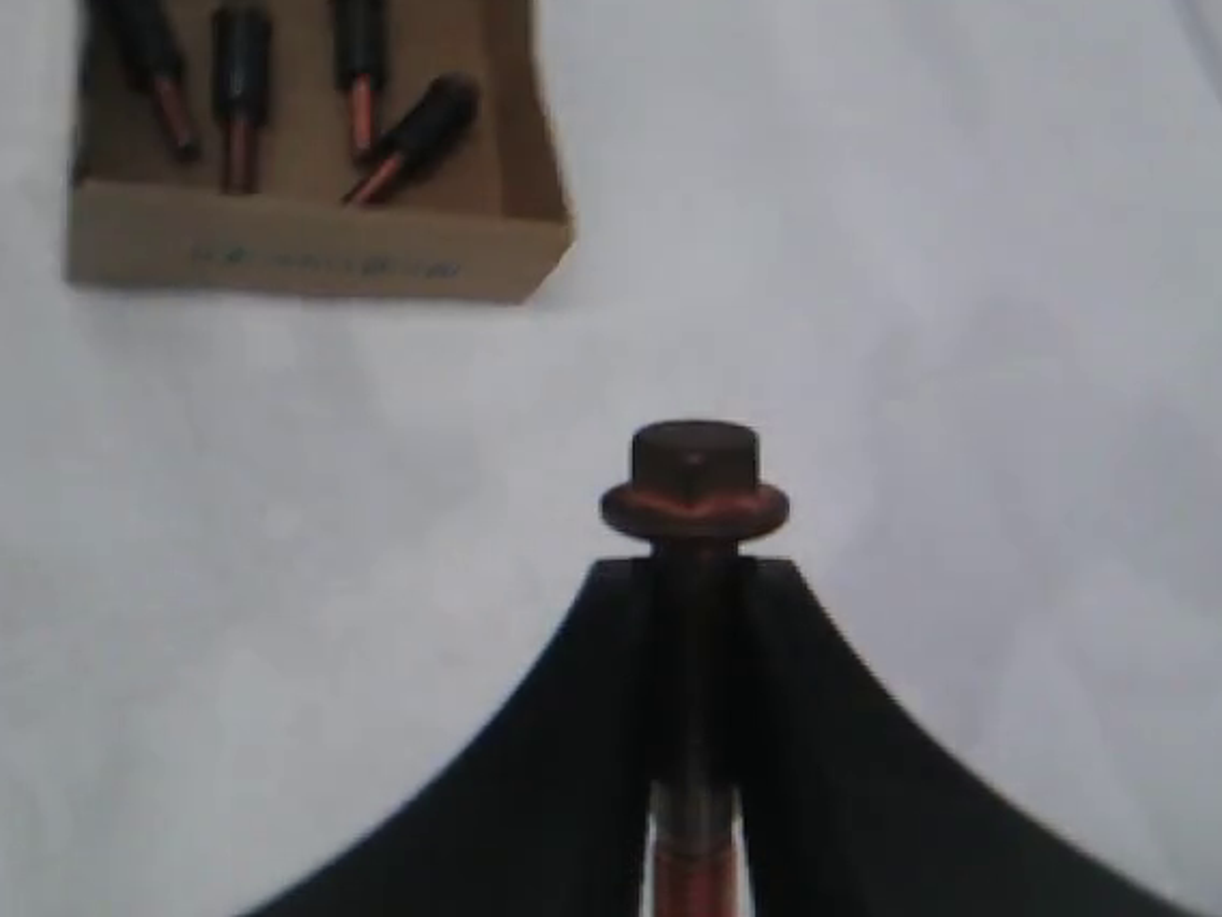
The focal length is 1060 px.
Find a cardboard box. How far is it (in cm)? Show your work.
Position in the image: (317, 261)
Opposite edges: (80, 93), (538, 93)
Span in pixels = 538 − 80 = 458 px
Actual span ≈ 15.8 cm
Distance from the camera = focal length × actual span / span in pixels = 1060 × 15.8 / 458 = 36.6 cm
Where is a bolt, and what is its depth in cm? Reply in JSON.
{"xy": [693, 500], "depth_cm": 10.6}
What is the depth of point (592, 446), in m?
0.42
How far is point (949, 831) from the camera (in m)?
0.07
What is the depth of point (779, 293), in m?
0.52
